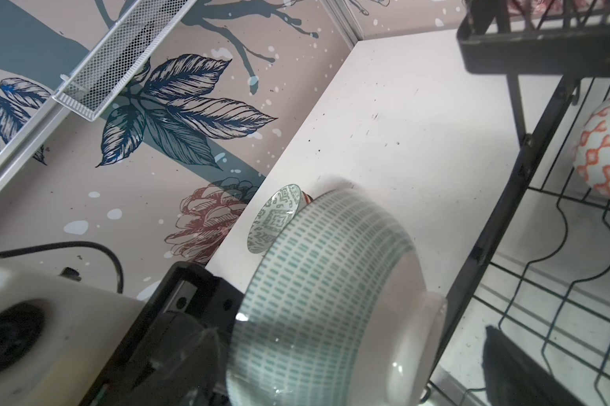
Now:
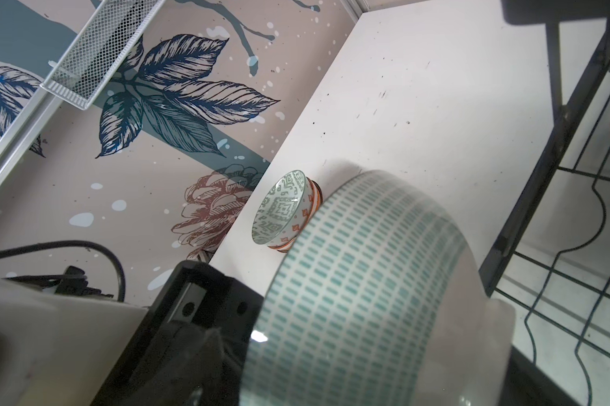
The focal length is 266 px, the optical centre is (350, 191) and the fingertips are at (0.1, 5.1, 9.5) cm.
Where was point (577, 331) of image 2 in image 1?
[543, 333]
